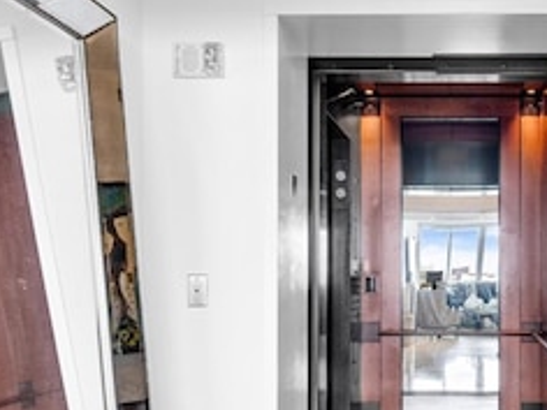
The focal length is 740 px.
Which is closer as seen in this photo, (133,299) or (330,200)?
(133,299)

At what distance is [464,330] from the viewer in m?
4.71

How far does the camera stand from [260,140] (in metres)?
2.70

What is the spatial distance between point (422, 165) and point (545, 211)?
0.86m

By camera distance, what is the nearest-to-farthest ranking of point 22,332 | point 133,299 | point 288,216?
point 22,332 → point 133,299 → point 288,216

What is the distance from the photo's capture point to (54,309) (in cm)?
208

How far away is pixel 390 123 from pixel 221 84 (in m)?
2.37

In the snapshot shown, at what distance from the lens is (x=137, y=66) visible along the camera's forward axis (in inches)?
109

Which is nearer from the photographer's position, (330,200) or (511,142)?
(330,200)

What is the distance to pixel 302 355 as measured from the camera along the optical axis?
300cm

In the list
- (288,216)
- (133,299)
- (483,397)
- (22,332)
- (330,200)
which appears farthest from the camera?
(483,397)

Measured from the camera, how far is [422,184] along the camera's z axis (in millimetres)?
4807

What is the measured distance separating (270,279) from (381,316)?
7.66 feet

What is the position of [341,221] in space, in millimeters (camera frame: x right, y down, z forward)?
(394, 96, 4130)

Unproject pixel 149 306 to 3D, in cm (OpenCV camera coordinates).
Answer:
(-43, 37, 272)

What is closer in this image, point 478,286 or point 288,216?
point 288,216

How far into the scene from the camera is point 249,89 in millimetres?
2723

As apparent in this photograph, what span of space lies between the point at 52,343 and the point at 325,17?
145cm

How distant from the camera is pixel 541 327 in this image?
463 centimetres

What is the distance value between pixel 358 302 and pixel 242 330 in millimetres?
1995

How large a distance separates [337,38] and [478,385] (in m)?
2.75

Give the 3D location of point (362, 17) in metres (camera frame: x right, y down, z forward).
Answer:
(0.33, -0.66, 2.69)

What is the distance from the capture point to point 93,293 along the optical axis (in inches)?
89.8
